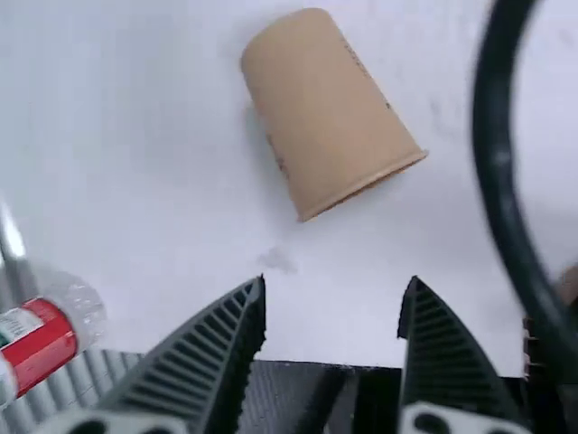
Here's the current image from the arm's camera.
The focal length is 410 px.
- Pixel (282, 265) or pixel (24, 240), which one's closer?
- pixel (282, 265)
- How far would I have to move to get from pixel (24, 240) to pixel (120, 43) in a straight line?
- 22.1cm
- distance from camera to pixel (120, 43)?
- 28.2cm
